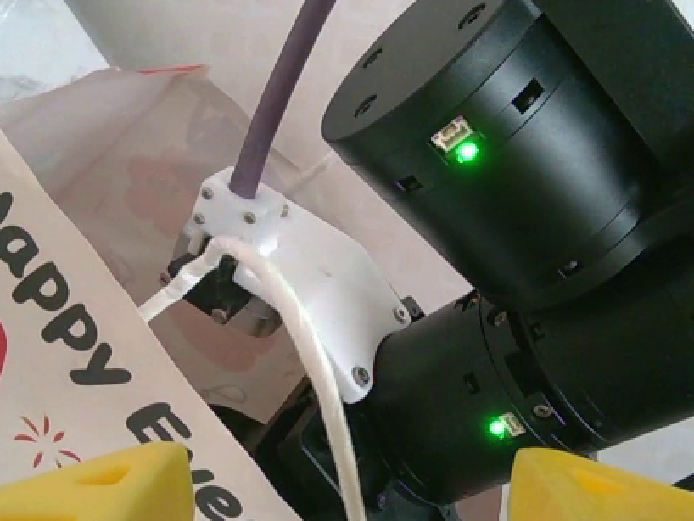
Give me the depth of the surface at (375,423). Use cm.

19.7

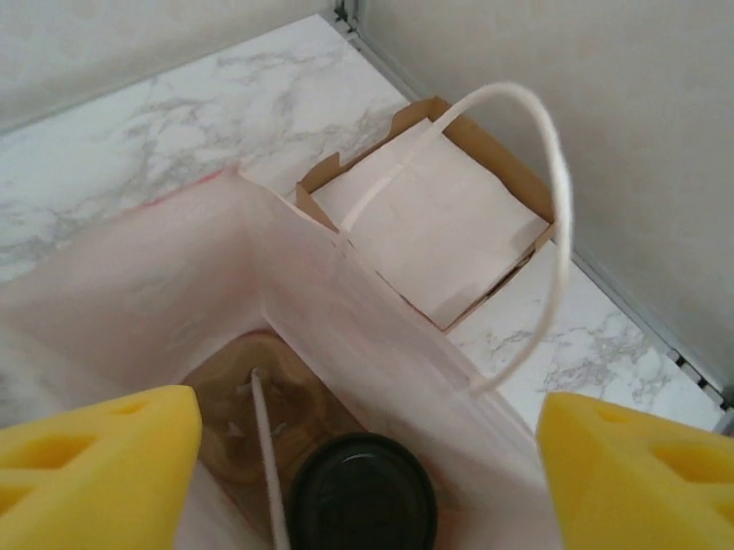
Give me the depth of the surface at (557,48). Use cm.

46.6

